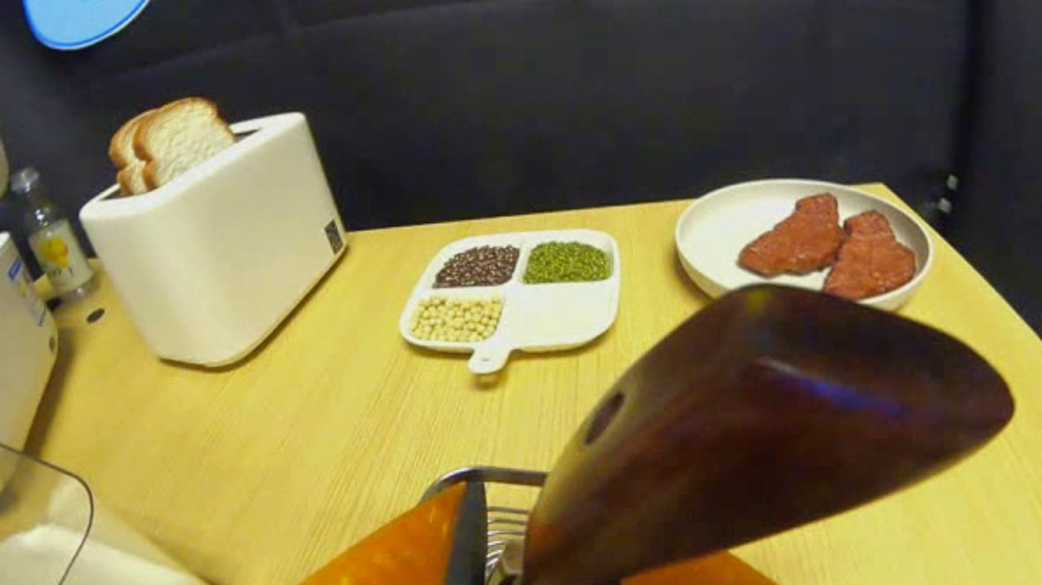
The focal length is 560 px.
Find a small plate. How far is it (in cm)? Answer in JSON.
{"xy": [560, 313], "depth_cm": 36.8}
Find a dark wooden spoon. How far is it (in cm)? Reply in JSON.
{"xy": [799, 400], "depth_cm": 4.8}
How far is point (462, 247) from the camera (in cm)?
47.8
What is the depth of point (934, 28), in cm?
51.6
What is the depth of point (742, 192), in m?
0.450
